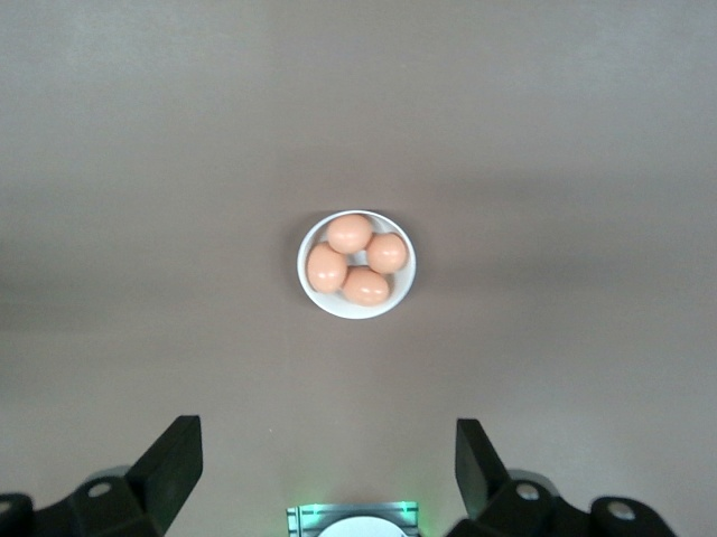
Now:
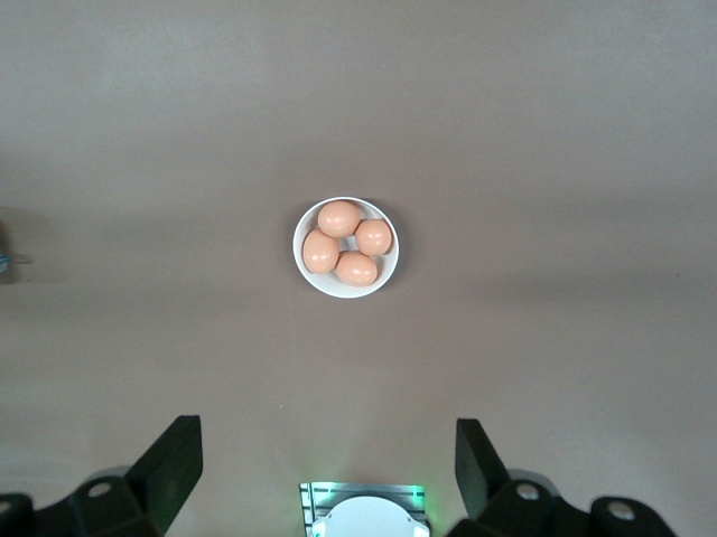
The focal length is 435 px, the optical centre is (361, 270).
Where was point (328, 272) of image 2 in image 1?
[335, 291]
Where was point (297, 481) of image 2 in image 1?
[284, 505]
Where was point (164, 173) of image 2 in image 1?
[141, 176]
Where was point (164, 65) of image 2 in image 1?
[144, 49]
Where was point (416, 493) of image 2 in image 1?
[409, 509]
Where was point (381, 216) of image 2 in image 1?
[396, 230]
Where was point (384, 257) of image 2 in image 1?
[396, 275]
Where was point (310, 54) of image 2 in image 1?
[321, 47]
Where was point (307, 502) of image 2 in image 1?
[294, 526]
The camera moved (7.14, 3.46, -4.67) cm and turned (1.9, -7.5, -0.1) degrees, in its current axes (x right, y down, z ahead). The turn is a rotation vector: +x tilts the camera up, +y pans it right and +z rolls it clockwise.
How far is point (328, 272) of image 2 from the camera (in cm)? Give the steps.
Match in image 1: (335, 291)
Lens distortion: small
Corrected for the turn = (335, 291) rotated by (-1.9, 7.5, 0.1) degrees = (392, 306)
Shift in x = 392 - 328 = 64 px
Pixels from centre = 392 - 361 = 31 px
Depth = (focal length * move right - pixels from centre * move ahead) / shift = (435 * 7.14 - 31 * (-4.67)) / 64 = (3105.9 - (-144.77)) / 64 = 3250.67 / 64 = 50.8 cm
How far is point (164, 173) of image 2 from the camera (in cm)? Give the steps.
Match in image 1: (141, 176)
Lens distortion: small
Corrected for the turn = (141, 176) rotated by (-1.9, 7.5, 0.1) degrees = (210, 195)
Shift in x = 210 - 164 = 46 px
Pixels from centre = 210 - 361 = -151 px
Depth = (focal length * move right - pixels from centre * move ahead) / shift = (435 * 7.14 - (-151) * (-4.67)) / 46 = (3105.9 - 705.17) / 46 = 2400.73 / 46 = 52.2 cm
